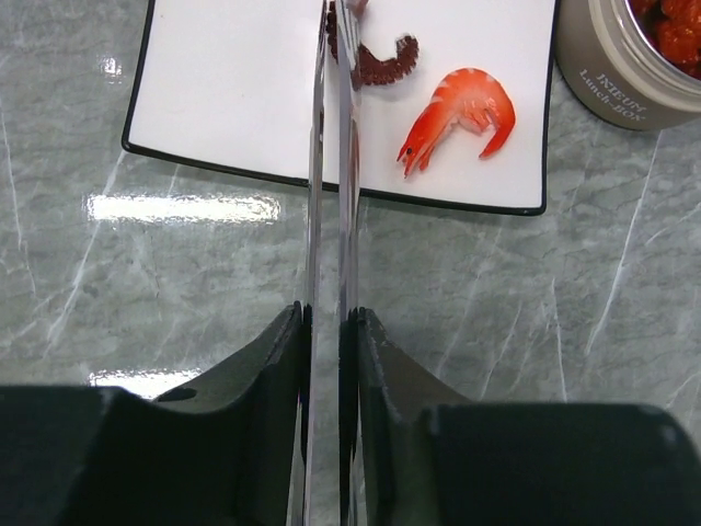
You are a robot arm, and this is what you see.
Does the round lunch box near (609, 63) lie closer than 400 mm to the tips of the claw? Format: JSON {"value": true}
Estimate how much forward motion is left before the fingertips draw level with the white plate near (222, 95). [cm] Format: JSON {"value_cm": 12.0}
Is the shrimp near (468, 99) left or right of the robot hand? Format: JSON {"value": "right"}
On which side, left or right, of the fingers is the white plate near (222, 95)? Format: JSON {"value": "left"}
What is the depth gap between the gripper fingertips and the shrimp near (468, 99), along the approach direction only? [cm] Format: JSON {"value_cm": 13.0}
